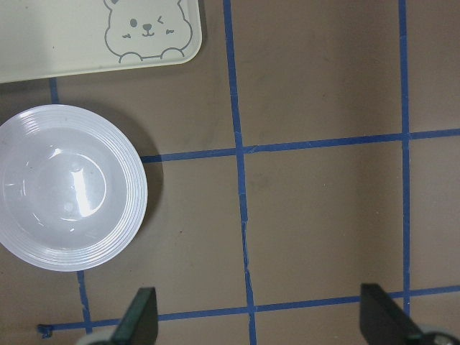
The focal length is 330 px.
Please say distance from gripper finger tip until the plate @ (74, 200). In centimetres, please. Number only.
38.7

